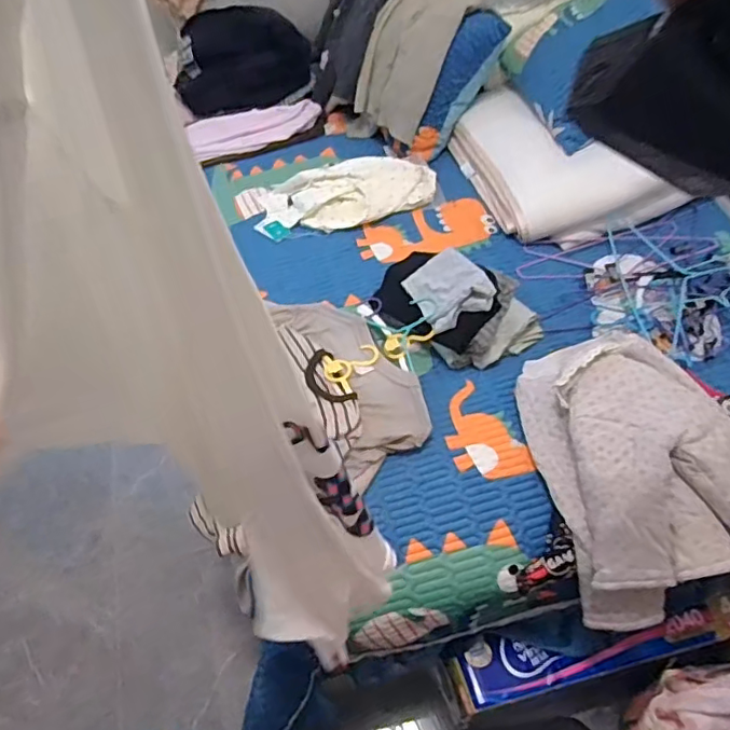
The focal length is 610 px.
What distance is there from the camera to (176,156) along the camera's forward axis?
0.246 meters

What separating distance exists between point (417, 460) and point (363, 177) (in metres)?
0.738

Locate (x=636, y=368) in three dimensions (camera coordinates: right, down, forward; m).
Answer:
(0.430, 0.006, 0.990)

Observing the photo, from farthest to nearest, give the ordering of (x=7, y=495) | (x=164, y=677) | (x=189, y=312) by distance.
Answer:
(x=7, y=495), (x=164, y=677), (x=189, y=312)

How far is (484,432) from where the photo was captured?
42.26 inches

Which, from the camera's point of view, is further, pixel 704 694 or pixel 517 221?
pixel 517 221

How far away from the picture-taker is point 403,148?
157.5 centimetres

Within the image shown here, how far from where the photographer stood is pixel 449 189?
1561mm

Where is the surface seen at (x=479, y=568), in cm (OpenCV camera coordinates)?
(17.7, 31.8, 94.0)

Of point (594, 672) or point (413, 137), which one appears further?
point (413, 137)

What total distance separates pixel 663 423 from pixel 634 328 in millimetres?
324

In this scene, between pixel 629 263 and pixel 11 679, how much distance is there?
1.644 m

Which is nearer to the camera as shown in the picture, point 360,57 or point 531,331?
point 531,331

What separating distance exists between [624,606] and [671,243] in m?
0.784

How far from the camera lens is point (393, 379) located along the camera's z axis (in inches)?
43.64

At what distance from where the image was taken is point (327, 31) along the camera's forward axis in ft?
5.534

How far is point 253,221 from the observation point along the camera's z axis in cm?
148.0

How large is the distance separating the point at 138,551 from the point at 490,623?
88.5 cm

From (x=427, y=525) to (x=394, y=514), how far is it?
57 mm

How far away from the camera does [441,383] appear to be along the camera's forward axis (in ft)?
3.722

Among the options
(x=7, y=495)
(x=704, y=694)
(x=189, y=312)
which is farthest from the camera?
(x=7, y=495)

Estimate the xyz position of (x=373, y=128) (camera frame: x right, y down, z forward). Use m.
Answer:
(0.020, -0.622, 1.636)

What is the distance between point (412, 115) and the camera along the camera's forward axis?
4.983 ft
